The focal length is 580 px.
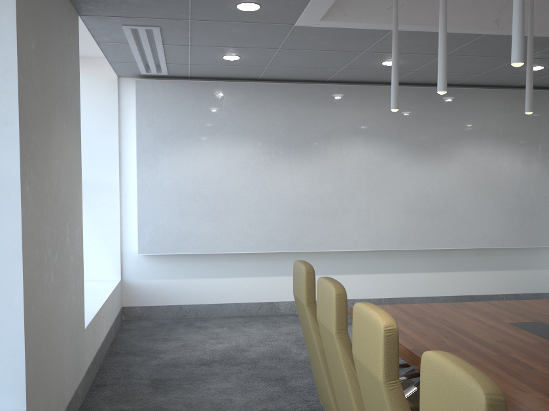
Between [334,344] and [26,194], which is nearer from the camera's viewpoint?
[334,344]

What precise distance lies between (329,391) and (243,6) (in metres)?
3.24

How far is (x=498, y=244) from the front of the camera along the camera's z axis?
9035 mm

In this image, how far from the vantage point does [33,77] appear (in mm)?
3751

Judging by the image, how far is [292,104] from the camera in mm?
8487

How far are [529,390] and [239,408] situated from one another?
9.14ft

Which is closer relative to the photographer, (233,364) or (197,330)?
(233,364)

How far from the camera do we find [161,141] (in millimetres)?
8228

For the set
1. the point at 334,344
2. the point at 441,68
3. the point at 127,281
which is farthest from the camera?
the point at 127,281

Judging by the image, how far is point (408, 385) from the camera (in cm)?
426

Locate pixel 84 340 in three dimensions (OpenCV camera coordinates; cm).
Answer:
(-177, 125, 539)

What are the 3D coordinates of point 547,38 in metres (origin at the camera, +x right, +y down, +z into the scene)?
(2.90, -1.77, 6.16)

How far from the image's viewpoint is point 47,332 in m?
4.00

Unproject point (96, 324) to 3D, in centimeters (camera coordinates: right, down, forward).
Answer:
(-188, 126, 612)

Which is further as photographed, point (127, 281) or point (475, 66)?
point (127, 281)

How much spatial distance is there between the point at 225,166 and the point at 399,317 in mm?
4393

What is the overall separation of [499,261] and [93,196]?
6346mm

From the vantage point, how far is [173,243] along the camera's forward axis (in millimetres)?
8297

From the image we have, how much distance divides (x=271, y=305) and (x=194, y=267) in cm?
130

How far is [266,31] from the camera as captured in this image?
590 centimetres

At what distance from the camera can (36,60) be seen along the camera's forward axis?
384 cm

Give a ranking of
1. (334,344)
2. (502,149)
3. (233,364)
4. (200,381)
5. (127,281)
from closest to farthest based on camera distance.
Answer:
(334,344) < (200,381) < (233,364) < (127,281) < (502,149)

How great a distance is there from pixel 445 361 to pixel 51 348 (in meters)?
3.20
